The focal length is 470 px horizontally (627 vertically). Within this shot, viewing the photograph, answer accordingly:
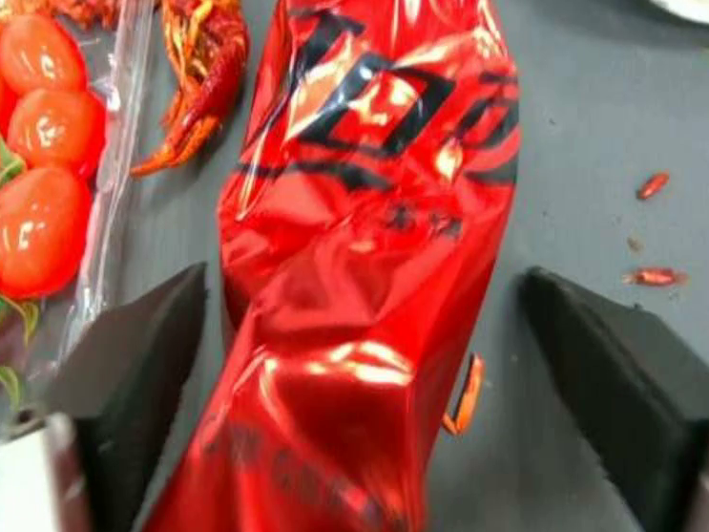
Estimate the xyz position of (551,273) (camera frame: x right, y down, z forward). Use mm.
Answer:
(51, 2, 124)

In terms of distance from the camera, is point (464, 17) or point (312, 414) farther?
point (464, 17)

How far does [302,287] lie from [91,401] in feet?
0.135

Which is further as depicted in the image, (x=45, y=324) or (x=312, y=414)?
(x=45, y=324)

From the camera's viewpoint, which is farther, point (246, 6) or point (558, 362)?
point (246, 6)

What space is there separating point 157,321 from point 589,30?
0.501ft

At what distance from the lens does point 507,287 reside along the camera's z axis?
5.25 inches

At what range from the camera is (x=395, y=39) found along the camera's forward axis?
112 millimetres

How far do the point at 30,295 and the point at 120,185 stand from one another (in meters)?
0.037

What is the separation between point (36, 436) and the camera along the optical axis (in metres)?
0.070

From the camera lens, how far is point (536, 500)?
0.375 ft

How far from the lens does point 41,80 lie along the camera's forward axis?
0.157m

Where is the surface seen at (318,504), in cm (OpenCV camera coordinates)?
(-0.6, 2.9, 7.5)

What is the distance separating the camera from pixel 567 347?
114mm

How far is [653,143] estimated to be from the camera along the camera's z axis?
14.2cm

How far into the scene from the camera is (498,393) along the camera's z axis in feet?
0.407

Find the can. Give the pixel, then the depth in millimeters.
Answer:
[364, 239], 93 millimeters

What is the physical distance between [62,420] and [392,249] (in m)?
0.063
